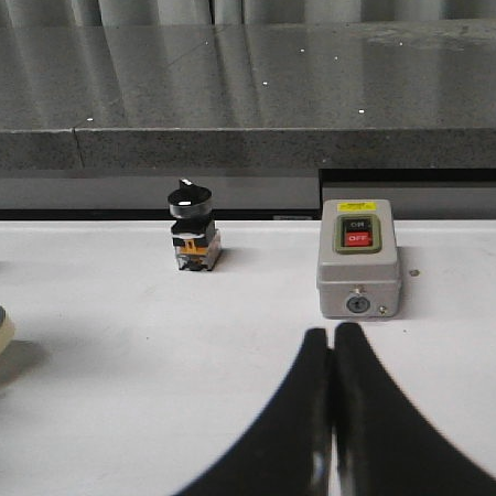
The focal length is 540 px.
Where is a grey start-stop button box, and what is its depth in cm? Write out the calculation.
Position in the image: (357, 263)
Endpoints: (319, 258), (398, 258)
Size in pixels = 398 − 319 = 79 px
Real size ≈ 5.5 cm
Depth = focal length × real size ÷ size in pixels = 540 × 5.5 ÷ 79 = 37.6 cm
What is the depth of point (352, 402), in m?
0.083
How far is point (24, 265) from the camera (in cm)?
47.6
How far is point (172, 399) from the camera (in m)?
0.335
